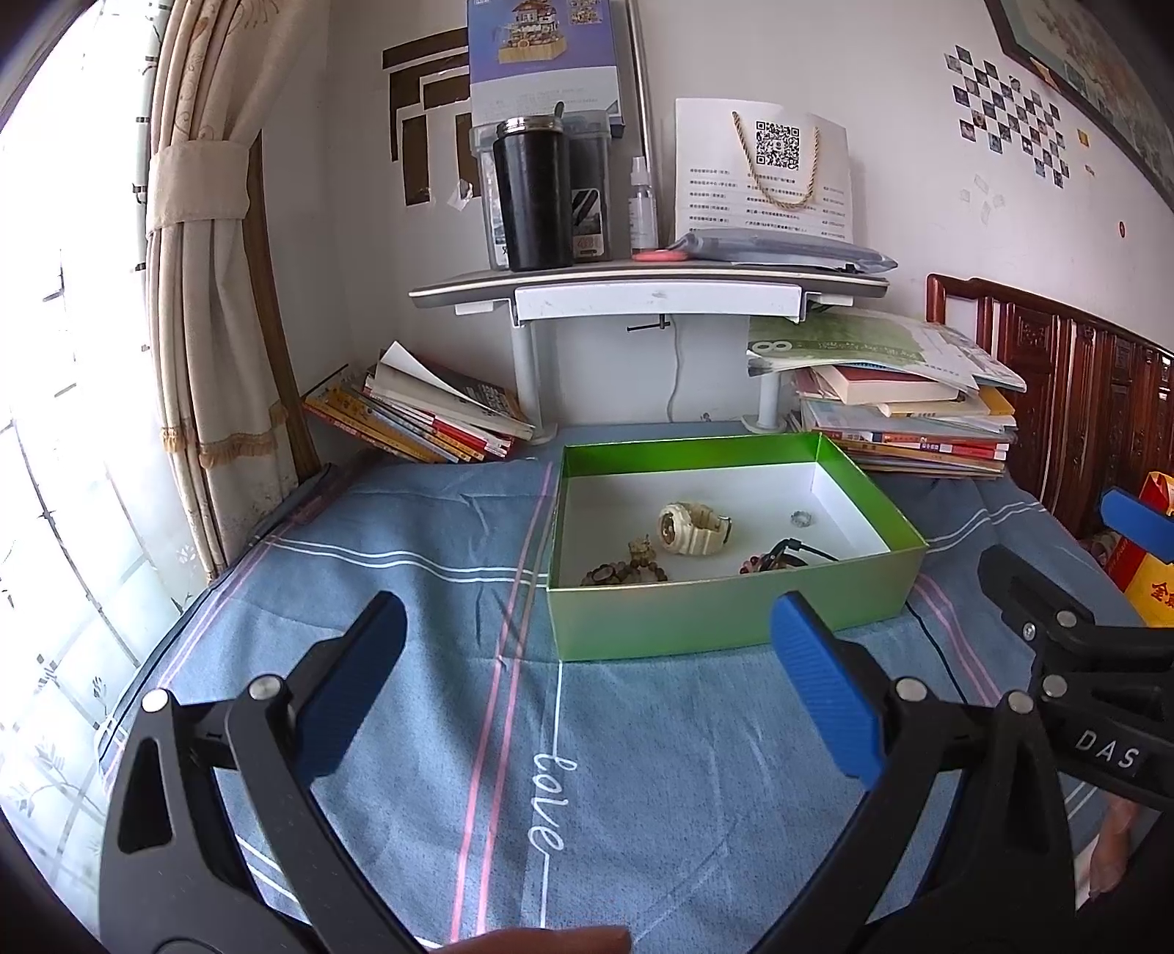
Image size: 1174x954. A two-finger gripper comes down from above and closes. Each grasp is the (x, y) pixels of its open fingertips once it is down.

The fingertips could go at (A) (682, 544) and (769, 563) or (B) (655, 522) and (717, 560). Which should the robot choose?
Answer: B

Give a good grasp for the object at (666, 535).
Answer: [[647, 530], [740, 536]]

